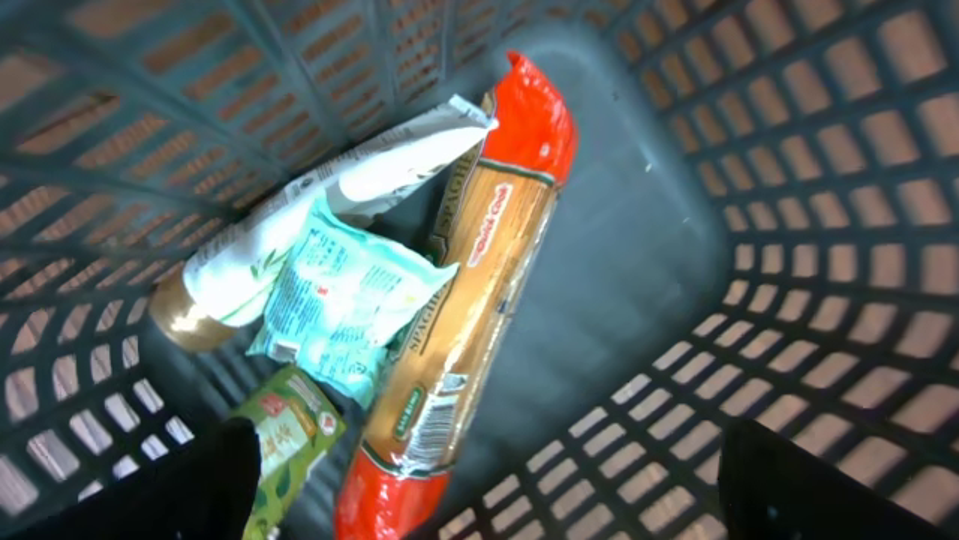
1. The teal packet near (354, 287) — how far ahead of the fingertips along the approach axis, in centimeters?
The teal packet near (354, 287) is 16.3 centimetres ahead.
2. The yellow-green packet near (301, 426) — how far ahead of the fingertips along the approach axis, in centimeters?
The yellow-green packet near (301, 426) is 13.6 centimetres ahead.
3. The small barcode near (435, 425) — how far ahead of the fingertips along the approach axis, in centimeters?
The small barcode near (435, 425) is 13.9 centimetres ahead.
4. Side of the small barcode near (435, 425) with respect to the end effector: left or right?
Left, I think.
5. Before grasping the teal packet near (354, 287), should you move the gripper right? (Y/N)
N
6. how far left-right is the yellow-green packet near (301, 426) relative to the hand
Give it in centimeters.
Should be 10.1 centimetres to the left.
